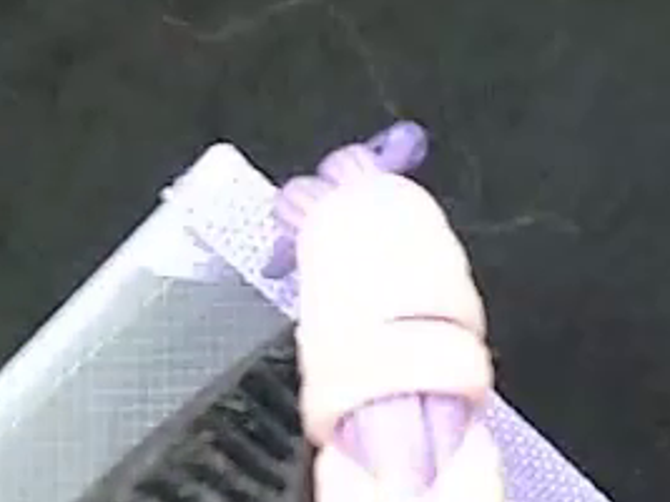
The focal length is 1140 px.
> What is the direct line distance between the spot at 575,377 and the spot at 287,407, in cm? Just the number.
10.5
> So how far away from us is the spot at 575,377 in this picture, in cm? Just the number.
20.8
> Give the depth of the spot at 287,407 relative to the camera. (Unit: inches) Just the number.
4.6
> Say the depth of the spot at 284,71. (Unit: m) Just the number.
0.210
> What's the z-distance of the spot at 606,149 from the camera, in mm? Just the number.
215
